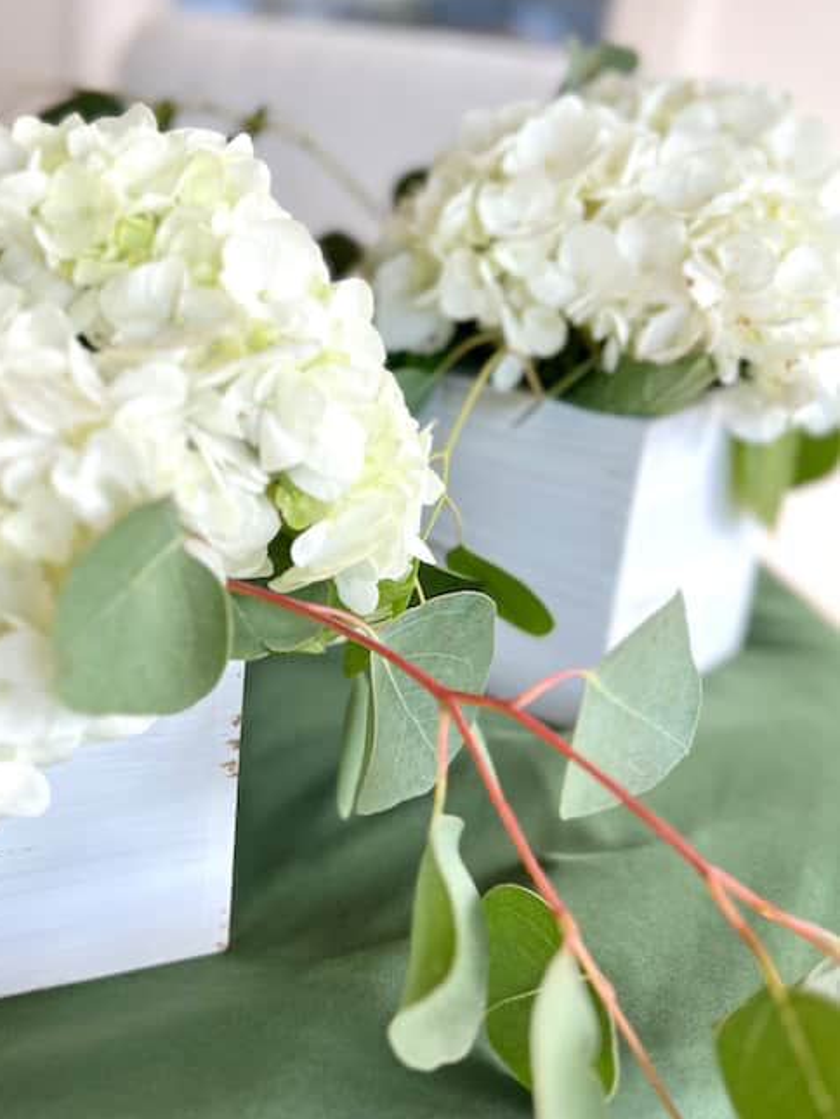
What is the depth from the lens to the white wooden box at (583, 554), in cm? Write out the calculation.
Opposite edges: (432, 538), (752, 538)
Real span parallel to the image plane ≈ 17.7 cm
Span in the image = 752 - 432 = 320 px
Focal length ≈ 1300 px
Distance from the camera = focal length × real span / span in the image = 1300 × 17.7 / 320 = 71.9 cm
